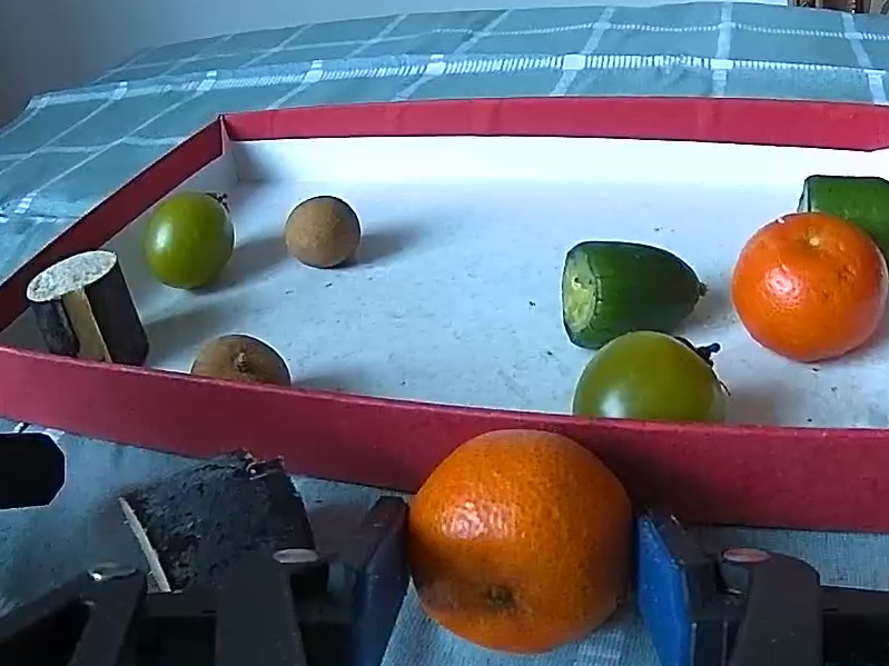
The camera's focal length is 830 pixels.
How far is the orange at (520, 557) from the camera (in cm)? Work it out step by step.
Real size ~ 4.0 cm
Opposite edges: (520, 430), (520, 652)
Size in pixels = 652 - 430 = 222 px
Distance from the camera = focal length * real size / size in pixels = 830 * 4.0 / 222 = 15.0 cm
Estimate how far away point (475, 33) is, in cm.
58.9
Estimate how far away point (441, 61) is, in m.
0.512
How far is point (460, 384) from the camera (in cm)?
23.2
